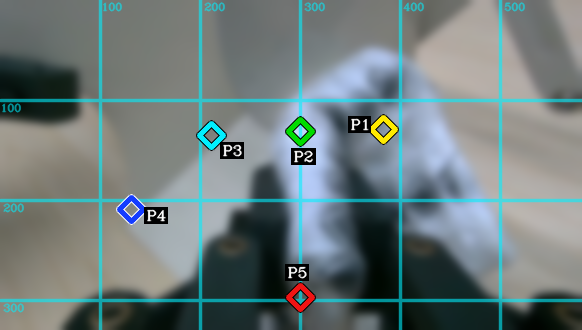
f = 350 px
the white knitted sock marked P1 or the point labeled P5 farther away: white knitted sock marked P1
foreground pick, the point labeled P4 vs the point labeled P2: point labeled P2
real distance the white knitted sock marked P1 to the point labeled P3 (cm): 14.1
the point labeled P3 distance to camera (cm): 21.7
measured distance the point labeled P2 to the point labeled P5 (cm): 3.9
